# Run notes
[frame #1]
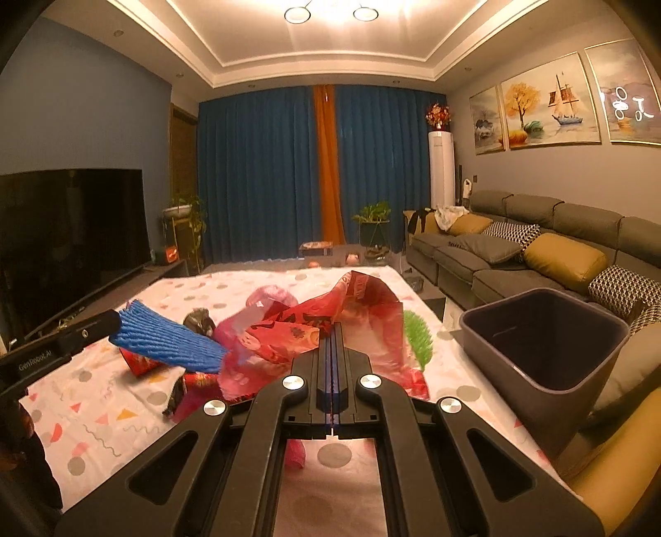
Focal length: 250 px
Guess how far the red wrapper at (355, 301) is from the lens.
From the lens, the red wrapper at (355, 301) is about 0.14 m away.
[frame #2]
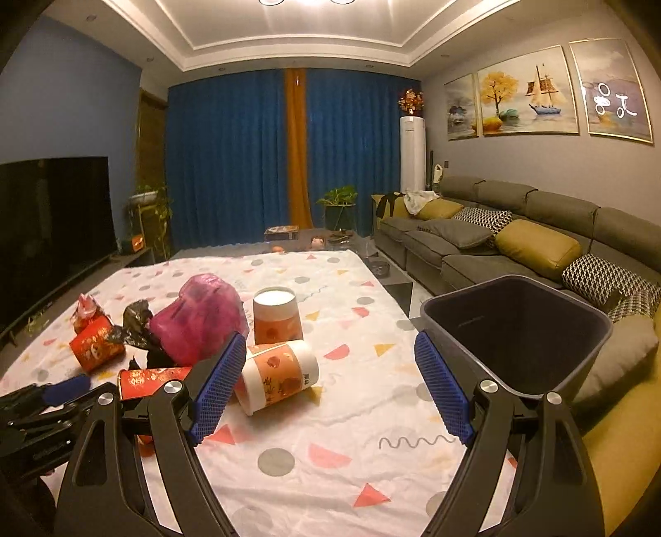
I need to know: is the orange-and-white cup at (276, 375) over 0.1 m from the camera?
Yes
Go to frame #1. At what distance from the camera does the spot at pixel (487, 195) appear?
From the lens, the spot at pixel (487, 195) is about 2.36 m away.
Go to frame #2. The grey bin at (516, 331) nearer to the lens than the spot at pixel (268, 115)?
Yes
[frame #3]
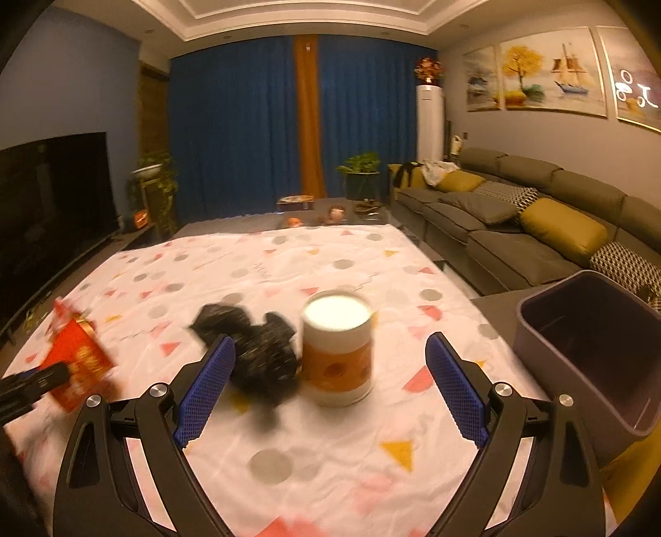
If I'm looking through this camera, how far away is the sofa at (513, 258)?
The sofa at (513, 258) has a depth from the camera of 1.06 m.
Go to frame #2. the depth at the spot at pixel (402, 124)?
In camera coordinates, the spot at pixel (402, 124) has a depth of 2.96 m.
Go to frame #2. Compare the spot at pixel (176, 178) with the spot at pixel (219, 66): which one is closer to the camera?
Of the spot at pixel (176, 178) and the spot at pixel (219, 66), the camera is closer to the spot at pixel (219, 66).
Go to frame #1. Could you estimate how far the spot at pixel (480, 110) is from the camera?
The picture puts the spot at pixel (480, 110) at a depth of 2.28 m.
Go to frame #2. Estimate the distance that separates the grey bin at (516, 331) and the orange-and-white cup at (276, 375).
The direct distance between the grey bin at (516, 331) and the orange-and-white cup at (276, 375) works out to 0.41 m.
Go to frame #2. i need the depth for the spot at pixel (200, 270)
The range from the camera to the spot at pixel (200, 270) is 0.62 m.
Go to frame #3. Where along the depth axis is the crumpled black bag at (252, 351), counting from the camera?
Measured from the camera, the crumpled black bag at (252, 351) is 0.18 m away.
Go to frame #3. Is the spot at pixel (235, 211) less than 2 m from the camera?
No
